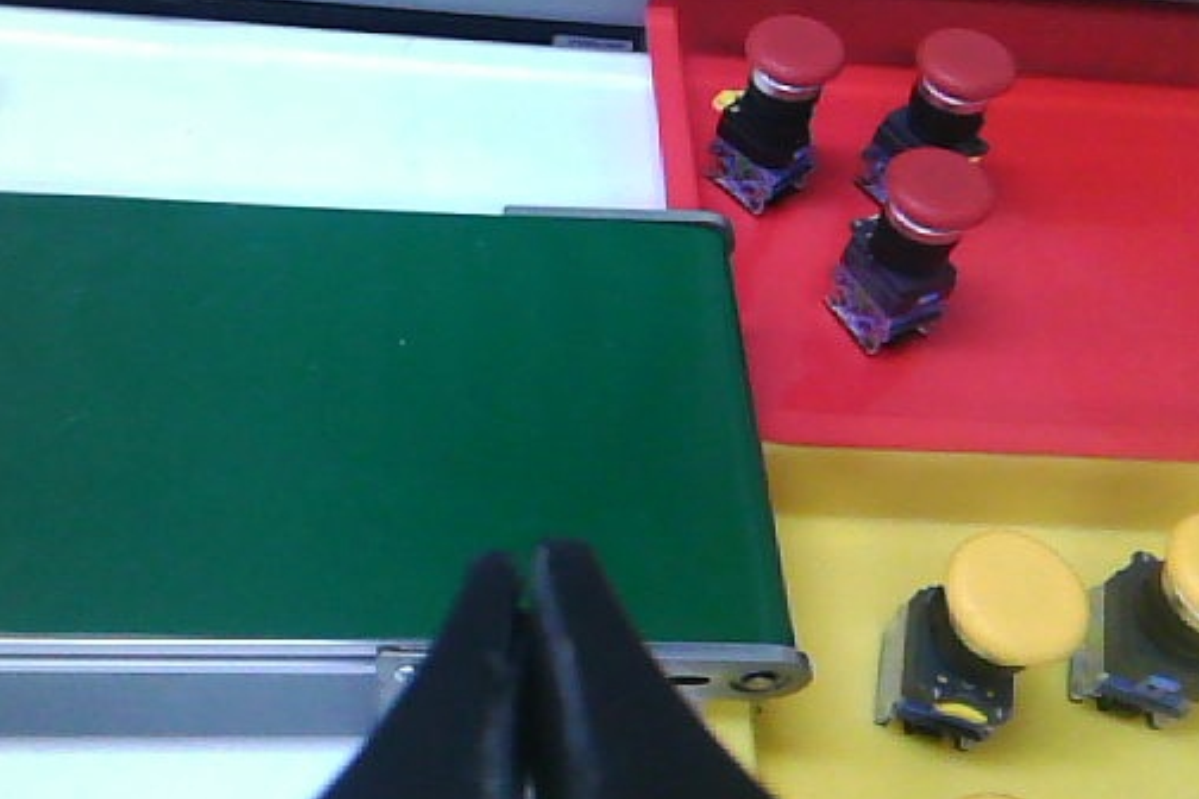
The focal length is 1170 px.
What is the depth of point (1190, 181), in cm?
53.1
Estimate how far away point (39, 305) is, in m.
0.353
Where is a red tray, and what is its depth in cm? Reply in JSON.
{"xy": [1119, 312], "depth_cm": 47.7}
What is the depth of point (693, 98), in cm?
53.7
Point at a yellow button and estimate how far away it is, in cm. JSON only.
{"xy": [1019, 609], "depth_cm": 30.9}
